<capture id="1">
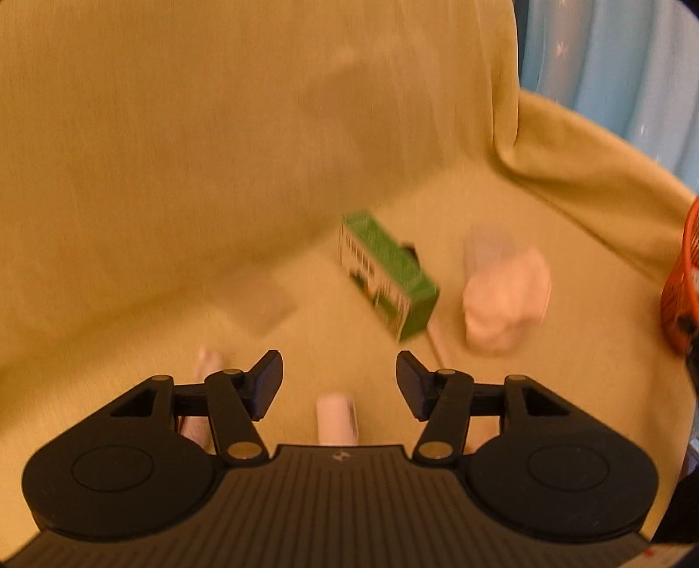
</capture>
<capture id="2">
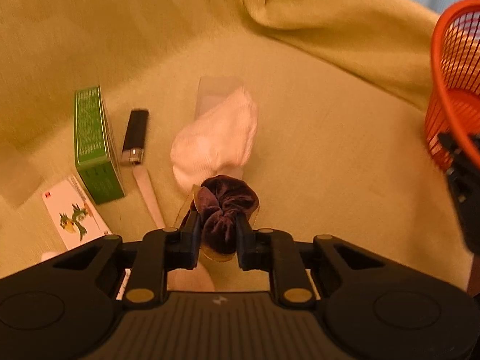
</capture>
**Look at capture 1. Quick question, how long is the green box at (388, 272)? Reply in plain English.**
119 mm.

